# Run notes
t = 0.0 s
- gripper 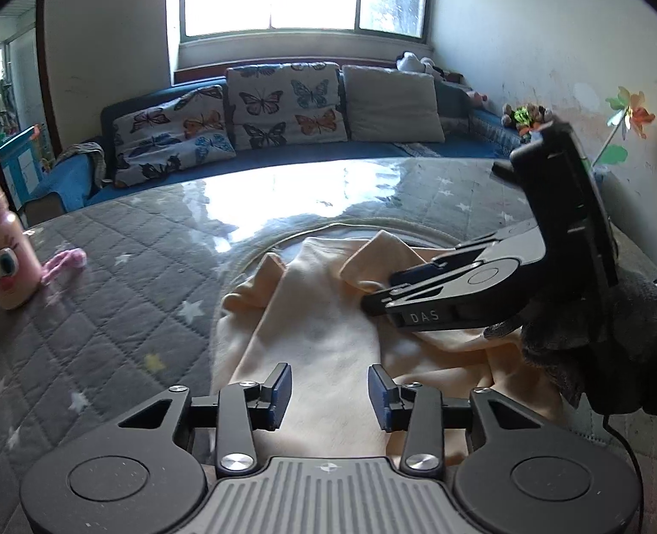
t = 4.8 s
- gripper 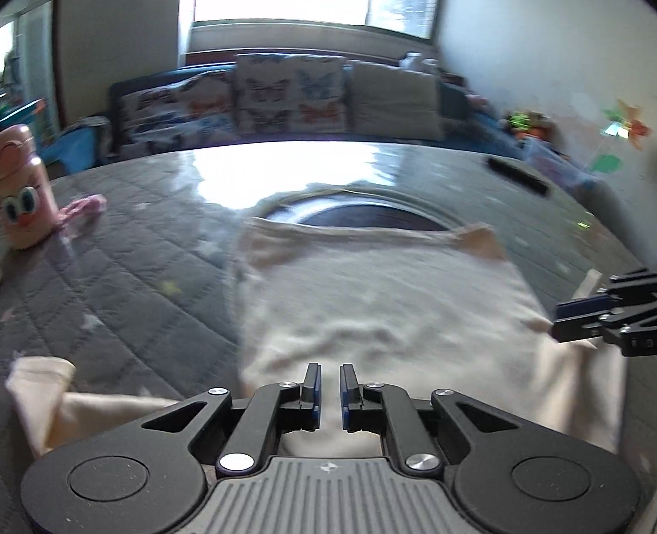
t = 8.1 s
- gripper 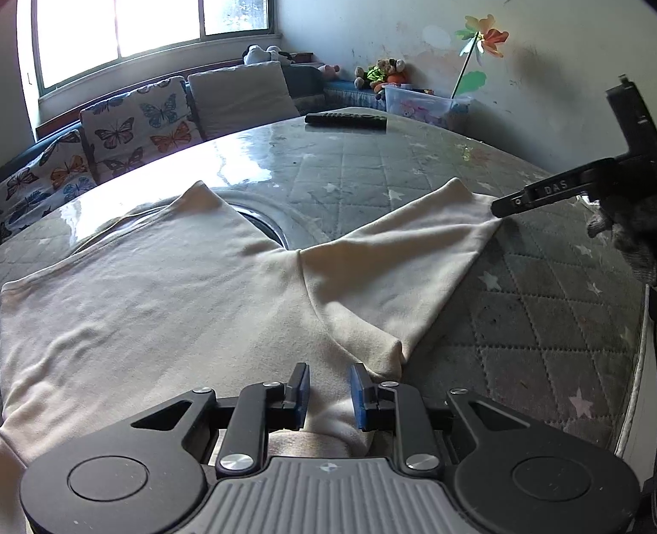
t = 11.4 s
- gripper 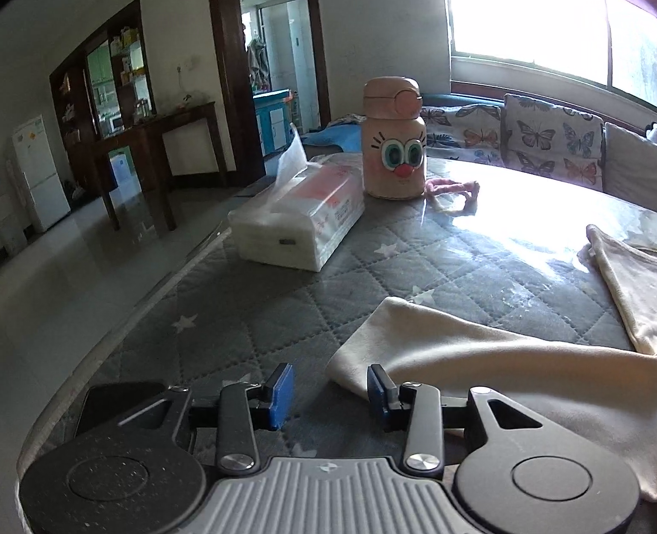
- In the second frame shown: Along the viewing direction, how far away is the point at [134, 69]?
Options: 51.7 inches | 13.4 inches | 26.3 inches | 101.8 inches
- 51.7 inches
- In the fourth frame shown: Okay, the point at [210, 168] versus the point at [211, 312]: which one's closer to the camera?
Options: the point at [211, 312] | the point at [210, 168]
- the point at [211, 312]
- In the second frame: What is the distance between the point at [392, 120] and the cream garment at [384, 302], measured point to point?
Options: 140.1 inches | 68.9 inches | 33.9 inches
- 68.9 inches
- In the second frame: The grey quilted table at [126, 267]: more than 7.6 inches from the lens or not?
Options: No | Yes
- Yes
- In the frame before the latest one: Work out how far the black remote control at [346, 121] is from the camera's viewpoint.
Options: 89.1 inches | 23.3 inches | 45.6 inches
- 23.3 inches
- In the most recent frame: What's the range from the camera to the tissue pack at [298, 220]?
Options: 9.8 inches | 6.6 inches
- 9.8 inches
